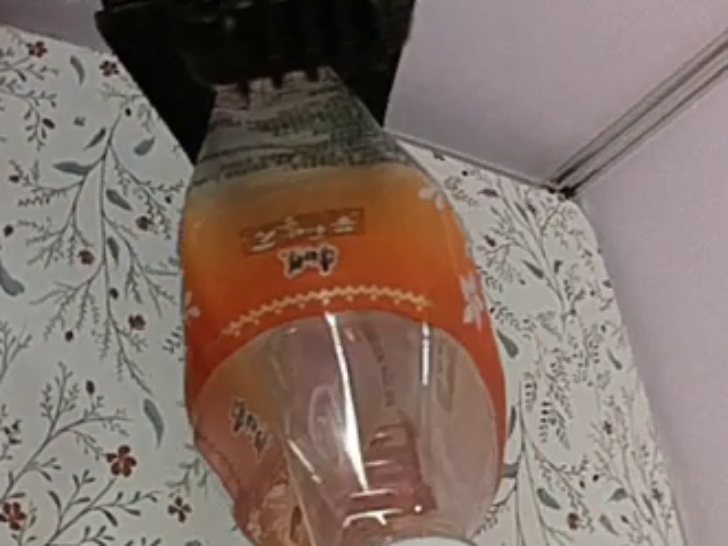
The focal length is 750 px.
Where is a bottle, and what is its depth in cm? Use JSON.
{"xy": [342, 377], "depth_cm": 13.0}
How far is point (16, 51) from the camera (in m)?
0.540
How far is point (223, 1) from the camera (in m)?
0.093
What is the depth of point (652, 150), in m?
0.827
